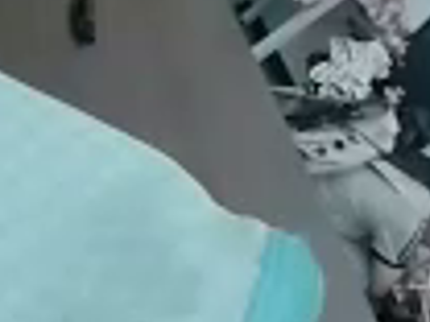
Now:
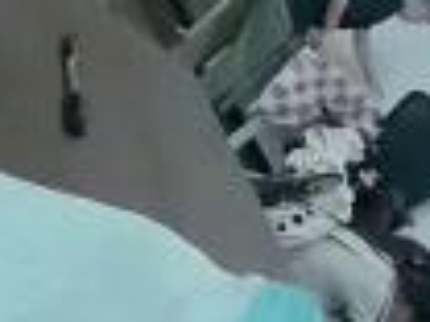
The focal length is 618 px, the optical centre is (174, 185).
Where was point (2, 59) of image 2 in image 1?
out of view
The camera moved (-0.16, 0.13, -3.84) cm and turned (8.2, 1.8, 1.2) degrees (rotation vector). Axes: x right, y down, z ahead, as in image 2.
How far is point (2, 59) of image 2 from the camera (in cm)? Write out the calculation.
Match in image 1: out of view, so can't triangulate
Estimated depth: about 43.0 cm
